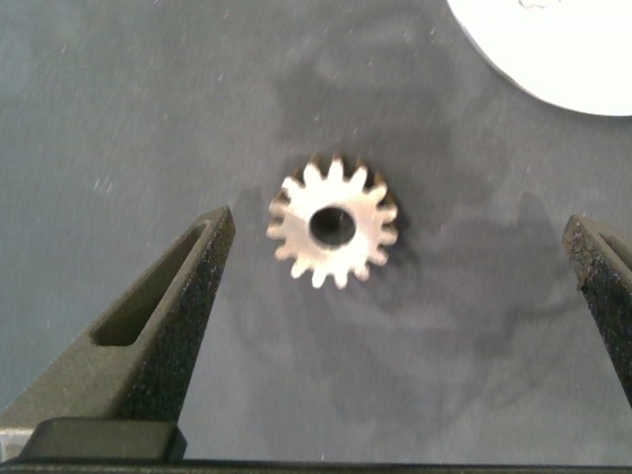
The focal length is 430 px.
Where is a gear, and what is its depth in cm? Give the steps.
Pixel: (335, 212)
Opposite edges: (276, 197), (381, 246)
Apparent size = sqrt((381 - 276)^2 + (246 - 197)^2) = 116 px
True size: about 3.8 cm
Depth = focal length * true size / apparent size = 430 * 3.8 / 116 = 14.1 cm
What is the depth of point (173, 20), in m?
0.139
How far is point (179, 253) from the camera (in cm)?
10.0
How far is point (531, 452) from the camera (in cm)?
20.6
